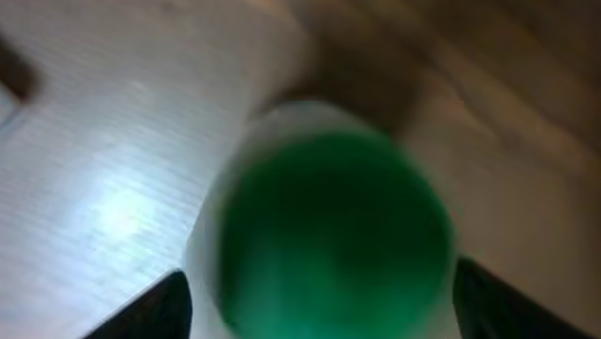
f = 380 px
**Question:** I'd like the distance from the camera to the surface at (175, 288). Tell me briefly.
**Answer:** I'd estimate 3.4 inches.

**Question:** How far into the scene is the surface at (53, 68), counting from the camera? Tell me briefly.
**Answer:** Around 6.1 inches.

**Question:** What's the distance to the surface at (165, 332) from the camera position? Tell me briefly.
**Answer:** Estimated at 3.2 inches.

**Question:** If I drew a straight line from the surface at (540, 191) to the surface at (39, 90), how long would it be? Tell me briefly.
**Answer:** The distance is about 9.5 inches.

